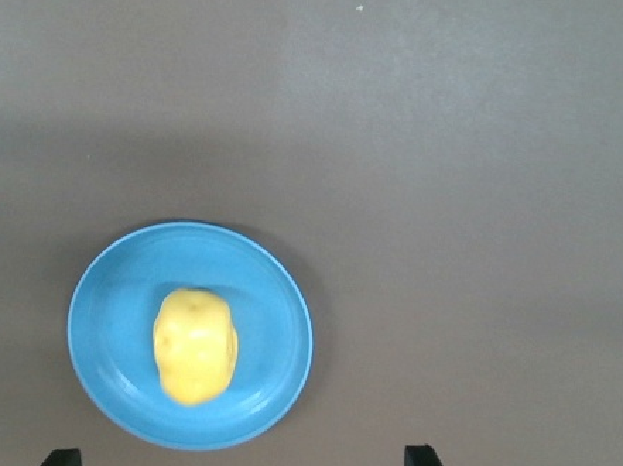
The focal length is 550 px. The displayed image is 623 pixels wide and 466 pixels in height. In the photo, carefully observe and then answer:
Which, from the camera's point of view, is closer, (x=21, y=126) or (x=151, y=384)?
(x=21, y=126)

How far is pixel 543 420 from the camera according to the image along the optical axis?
475 millimetres

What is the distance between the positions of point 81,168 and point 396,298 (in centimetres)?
27.1

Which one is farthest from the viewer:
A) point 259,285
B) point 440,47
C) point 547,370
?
point 547,370

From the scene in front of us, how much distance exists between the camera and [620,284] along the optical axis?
449mm

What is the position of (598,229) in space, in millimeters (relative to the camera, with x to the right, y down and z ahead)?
(224, -2, 439)

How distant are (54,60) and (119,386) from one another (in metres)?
0.267

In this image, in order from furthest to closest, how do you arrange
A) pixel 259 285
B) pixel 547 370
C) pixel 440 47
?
pixel 547 370 > pixel 259 285 > pixel 440 47

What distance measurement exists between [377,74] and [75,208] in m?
0.256

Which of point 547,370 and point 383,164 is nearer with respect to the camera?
point 383,164

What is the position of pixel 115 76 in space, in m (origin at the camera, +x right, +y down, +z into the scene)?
(-0.147, -0.117, 0.407)

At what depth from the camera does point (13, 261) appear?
1.431ft

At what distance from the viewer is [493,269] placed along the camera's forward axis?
1.457ft

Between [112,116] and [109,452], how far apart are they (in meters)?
0.297

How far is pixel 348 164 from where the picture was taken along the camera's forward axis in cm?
42.4

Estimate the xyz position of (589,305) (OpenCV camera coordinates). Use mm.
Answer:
(225, 60, 453)

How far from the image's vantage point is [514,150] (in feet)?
1.392

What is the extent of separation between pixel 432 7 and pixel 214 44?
159 millimetres

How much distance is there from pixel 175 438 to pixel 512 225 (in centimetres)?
32.9

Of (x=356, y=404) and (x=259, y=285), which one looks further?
(x=356, y=404)

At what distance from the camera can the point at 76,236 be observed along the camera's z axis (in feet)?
1.419

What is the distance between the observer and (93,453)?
47.6 cm

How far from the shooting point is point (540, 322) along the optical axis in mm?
455
